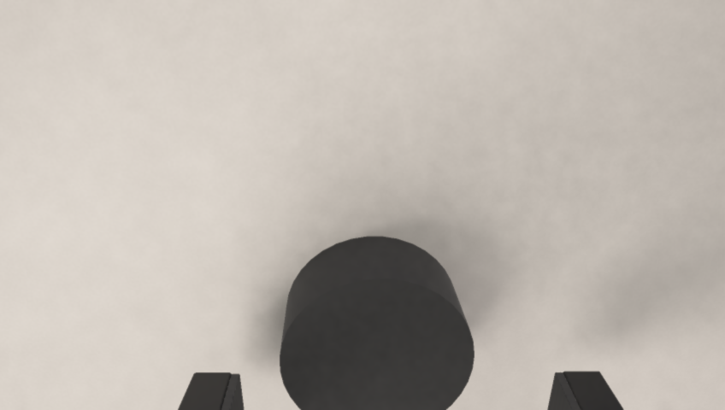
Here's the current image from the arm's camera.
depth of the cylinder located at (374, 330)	13 cm
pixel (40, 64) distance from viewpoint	12 cm
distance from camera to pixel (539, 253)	15 cm
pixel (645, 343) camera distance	16 cm
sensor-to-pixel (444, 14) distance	12 cm
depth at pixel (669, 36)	13 cm
